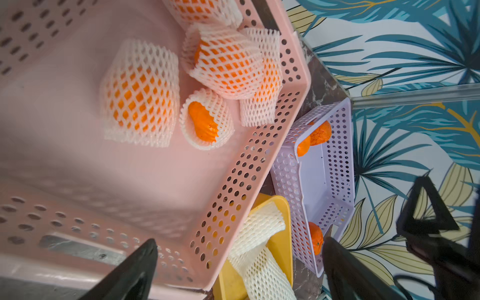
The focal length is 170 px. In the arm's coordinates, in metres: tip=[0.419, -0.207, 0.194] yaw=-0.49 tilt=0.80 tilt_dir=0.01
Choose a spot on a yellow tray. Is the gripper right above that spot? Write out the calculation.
Yellow tray: at (280, 242)
Where the gripper would land: (152, 178)
Error right in the image ≈ 0.222 m
Error up in the image ≈ -0.157 m
Image right, in the arm's axes = (cos(yaw), sin(yaw)) = (cos(-0.49), sin(-0.49)) = (0.882, -0.471)
Image up, in the arm's axes = (-sin(yaw), cos(yaw)) = (0.471, 0.882)
Move = error right × image right + error up × image up = 0.222 × (0.882, -0.471) + (-0.157) × (0.471, 0.882) = (0.122, -0.243) m
New position = tip + move = (0.419, -0.207) + (0.122, -0.243) = (0.541, -0.450) m
Distance to move = √(0.122² + (-0.243)²) = 0.272 m
Lined up (within 0.02 m)? 0.272 ≥ 0.02, so no
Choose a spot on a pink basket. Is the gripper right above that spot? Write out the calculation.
Pink basket: at (94, 192)
Where the gripper would land: (152, 178)
Error right in the image ≈ -0.059 m
Error up in the image ≈ -0.003 m
Image right, in the arm's axes = (cos(yaw), sin(yaw)) = (cos(-0.49), sin(-0.49)) = (0.882, -0.471)
Image up, in the arm's axes = (-sin(yaw), cos(yaw)) = (0.471, 0.882)
Move = error right × image right + error up × image up = -0.059 × (0.882, -0.471) + (-0.003) × (0.471, 0.882) = (-0.053, 0.025) m
New position = tip + move = (0.419, -0.207) + (-0.053, 0.025) = (0.366, -0.182) m
Distance to move = √((-0.053)² + 0.025²) = 0.059 m
Lined up (within 0.02 m)? 0.059 ≥ 0.02, so no
